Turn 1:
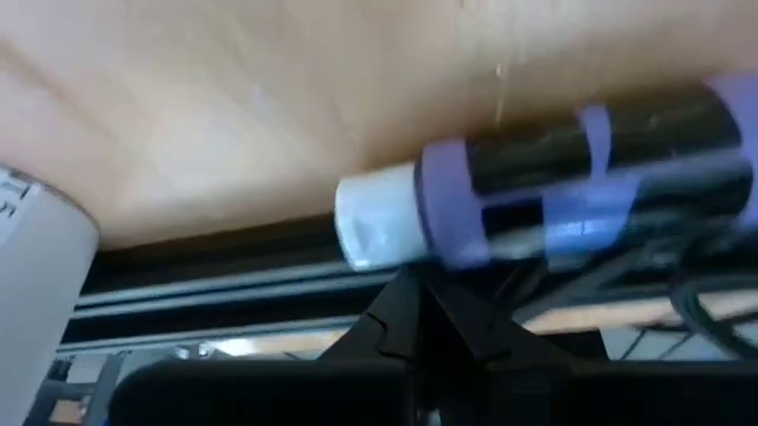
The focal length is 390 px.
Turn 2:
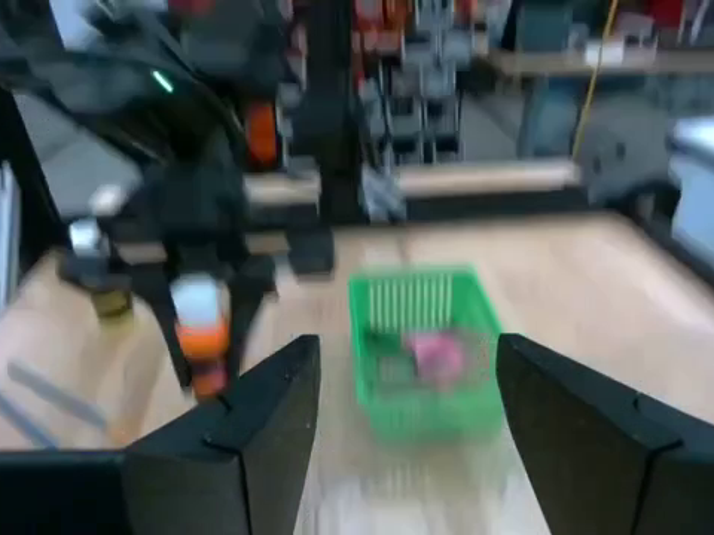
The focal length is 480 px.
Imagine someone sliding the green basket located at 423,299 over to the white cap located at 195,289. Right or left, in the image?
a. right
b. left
b. left
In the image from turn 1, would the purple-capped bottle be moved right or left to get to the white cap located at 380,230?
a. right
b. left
b. left
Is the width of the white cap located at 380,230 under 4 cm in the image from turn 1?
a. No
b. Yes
b. Yes
